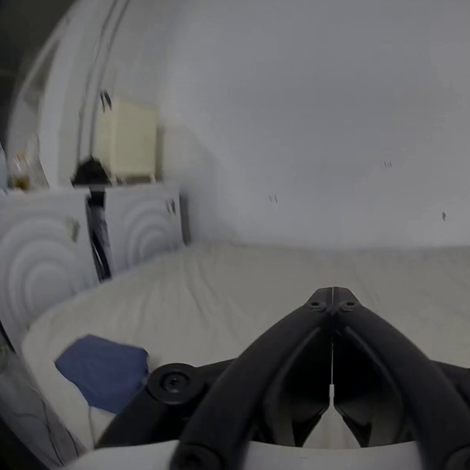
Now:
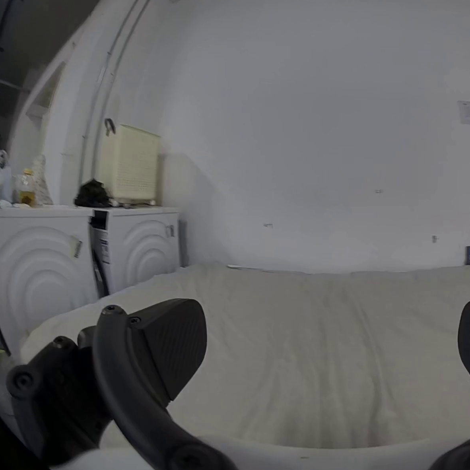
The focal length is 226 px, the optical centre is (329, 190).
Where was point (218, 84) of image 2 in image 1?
[220, 54]
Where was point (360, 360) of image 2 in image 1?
hidden
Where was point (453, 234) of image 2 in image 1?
[462, 211]
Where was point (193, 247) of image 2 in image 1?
[195, 223]
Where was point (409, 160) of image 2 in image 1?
[420, 134]
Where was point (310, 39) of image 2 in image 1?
[317, 7]
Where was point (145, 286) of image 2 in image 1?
[146, 266]
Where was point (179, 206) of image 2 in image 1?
[180, 180]
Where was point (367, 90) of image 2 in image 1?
[377, 60]
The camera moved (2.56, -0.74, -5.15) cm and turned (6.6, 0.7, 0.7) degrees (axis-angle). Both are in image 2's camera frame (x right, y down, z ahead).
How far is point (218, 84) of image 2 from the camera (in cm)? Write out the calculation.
Same point in image 1: (220, 54)
Lens distortion: too large to triangulate
Estimated depth ~ 142.3 cm
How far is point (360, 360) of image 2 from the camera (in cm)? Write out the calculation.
Same point in image 1: hidden, so can't triangulate
Estimated depth ~ 43.7 cm
